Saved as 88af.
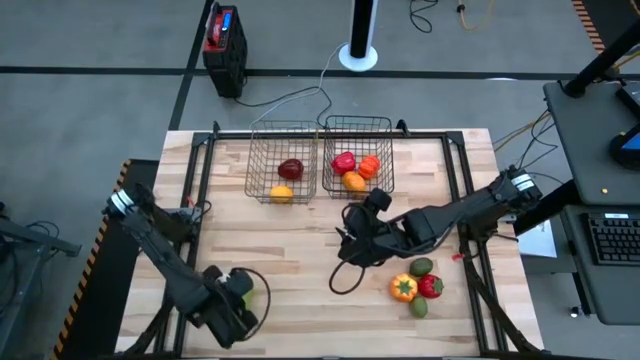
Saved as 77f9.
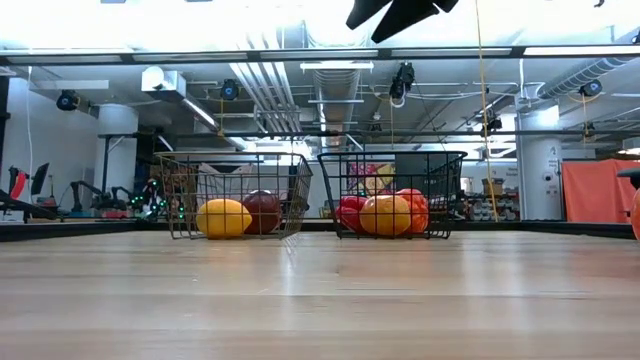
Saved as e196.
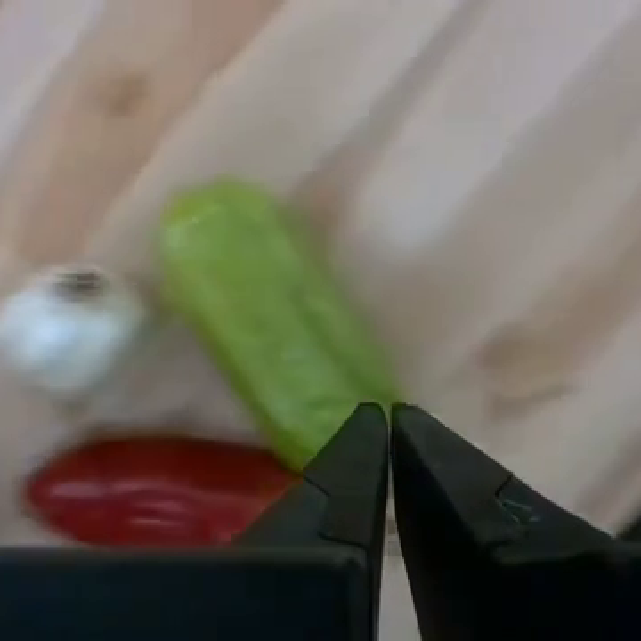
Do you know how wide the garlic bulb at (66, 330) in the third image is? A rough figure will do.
0.04 m
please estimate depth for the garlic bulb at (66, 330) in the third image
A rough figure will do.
0.17 m
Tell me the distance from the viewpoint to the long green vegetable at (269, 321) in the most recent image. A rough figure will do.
0.17 m
